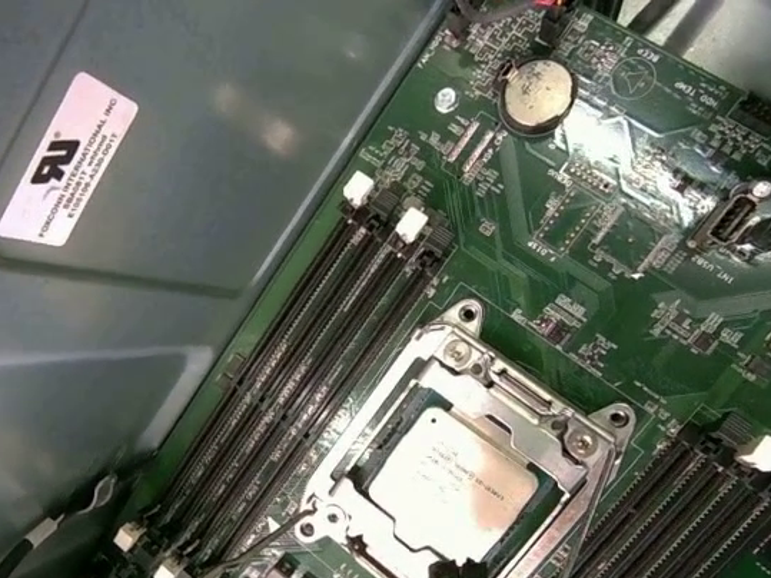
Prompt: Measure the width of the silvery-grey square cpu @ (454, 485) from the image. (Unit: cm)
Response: 4.2

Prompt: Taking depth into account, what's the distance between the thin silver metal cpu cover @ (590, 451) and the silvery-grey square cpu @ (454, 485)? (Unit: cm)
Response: 4.1

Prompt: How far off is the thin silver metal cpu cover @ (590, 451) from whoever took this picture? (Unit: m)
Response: 0.167

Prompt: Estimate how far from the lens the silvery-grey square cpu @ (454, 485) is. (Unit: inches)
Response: 7.0

